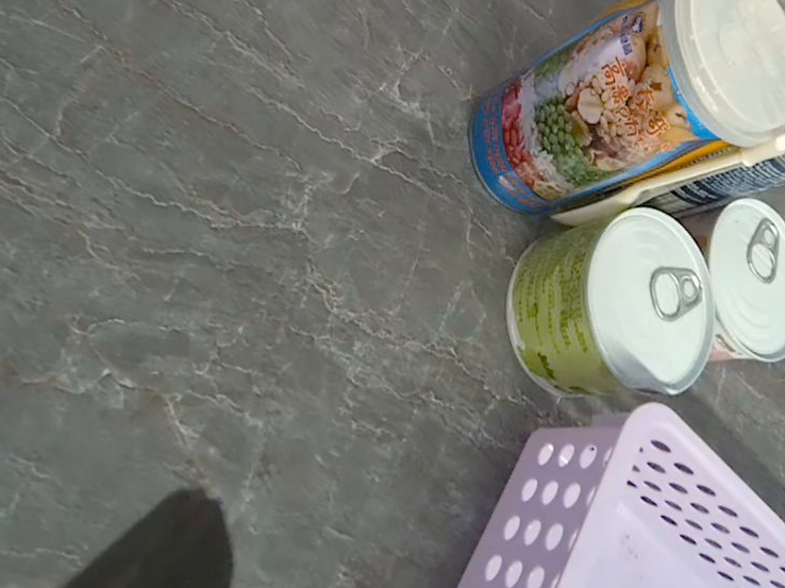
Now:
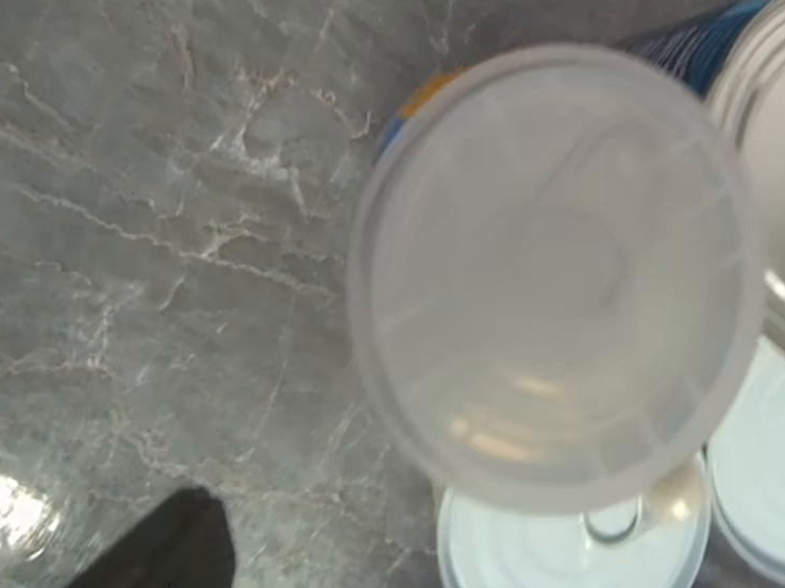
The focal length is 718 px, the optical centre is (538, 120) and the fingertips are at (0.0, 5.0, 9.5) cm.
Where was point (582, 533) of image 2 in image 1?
[652, 309]
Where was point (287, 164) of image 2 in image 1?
[424, 109]
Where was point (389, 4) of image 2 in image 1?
[481, 23]
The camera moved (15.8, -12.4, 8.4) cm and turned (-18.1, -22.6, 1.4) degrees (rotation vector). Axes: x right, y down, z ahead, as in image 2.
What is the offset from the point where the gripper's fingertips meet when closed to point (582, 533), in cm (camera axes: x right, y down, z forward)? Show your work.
In image 1: (652, 309)
Lens distortion: small
Corrected for the turn = (652, 309) rotated by (18.1, 22.6, -1.4) degrees = (975, 79)
Parallax in y = 79 - 533 = -454 px
Pixels from centre = 79 - 120 = -41 px
Depth = (focal length * move down - pixels from centre * move ahead) / parallax = (718 * (-12.4) - (-41) * 8.4) / (-454) = (-8903.2 - (-344.4)) / (-454) = -8558.8 / (-454) = 18.9 cm
Right of the camera: about 1.1 cm
Down from the camera: about 10.2 cm
From the fingertips = (right, down, depth) - fingertips = (1.1, 10.2, 18.9) - (0.0, 5.0, 9.5) = (1.1, 5.2, 9.4) cm
Is that point where the fingertips would close? no
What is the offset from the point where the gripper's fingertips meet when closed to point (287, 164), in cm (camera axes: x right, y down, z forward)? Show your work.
In image 1: (424, 109)
Lens distortion: small
Corrected for the turn = (424, 109) rotated by (18.1, 22.6, -1.4) degrees = (712, -133)
Parallax in x = 712 - 287 = 425 px
Pixels from centre = 712 - 538 = 174 px
Depth = (focal length * move right - pixels from centre * move ahead) / parallax = (718 * 15.8 - 174 * 8.4) / 425 = (11344.4 - 1461.6) / 425 = 9882.8 / 425 = 23.3 cm
Right of the camera = (x - centre x) * depth / focal length = (287 - 538) * 23.3 / 718 = -8.1 cm
Down from the camera = (y - centre y) * depth / focal length = (164 - 120) * 23.3 / 718 = 1.4 cm
From the fingertips = (right, down, depth) - fingertips = (-8.1, 1.4, 23.3) - (0.0, 5.0, 9.5) = (-8.1, -3.6, 13.8) cm
Is that point where the fingertips would close? no
